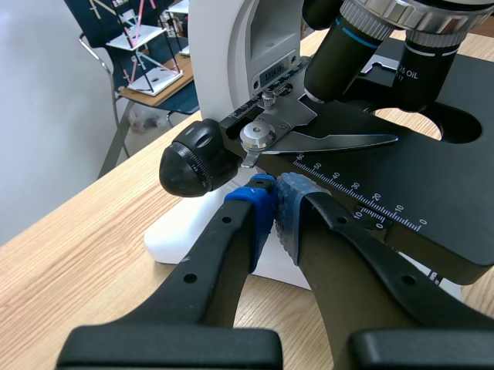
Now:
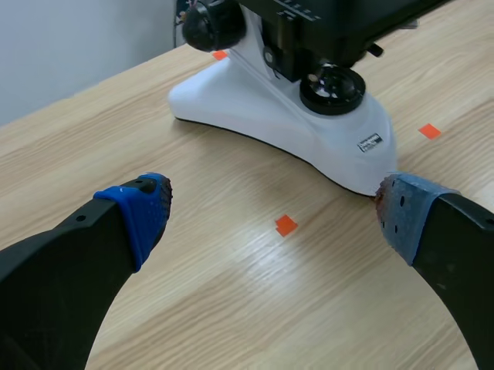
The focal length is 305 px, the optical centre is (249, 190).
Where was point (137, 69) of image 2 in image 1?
[89, 192]
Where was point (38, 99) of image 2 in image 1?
out of view
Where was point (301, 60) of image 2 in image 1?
hidden
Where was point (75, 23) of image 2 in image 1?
out of view
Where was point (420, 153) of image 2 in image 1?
hidden
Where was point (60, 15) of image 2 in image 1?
out of view
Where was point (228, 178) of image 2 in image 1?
hidden
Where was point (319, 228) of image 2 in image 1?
out of view
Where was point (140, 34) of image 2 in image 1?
[75, 114]
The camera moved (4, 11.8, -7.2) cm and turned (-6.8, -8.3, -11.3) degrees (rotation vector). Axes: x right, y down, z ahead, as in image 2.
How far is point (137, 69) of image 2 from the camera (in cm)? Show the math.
Match in image 1: (89, 192)
Lens distortion: small
With the camera's turn undone = (89, 192) rotated by (6.8, 8.3, 11.3) degrees = (146, 131)
Shift in y = 131 - 69 = 62 px
Pixels from centre = 131 - 190 = -59 px
Depth = (focal length * move down - pixels from centre * move ahead) / shift = (305 * 11.8 - (-59) * (-7.2)) / 62 = (3599 - 424.8) / 62 = 3174.2 / 62 = 51.2 cm
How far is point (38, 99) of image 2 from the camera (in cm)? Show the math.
Match in image 1: out of view, so can't triangulate
Estimated depth ~ 113.5 cm
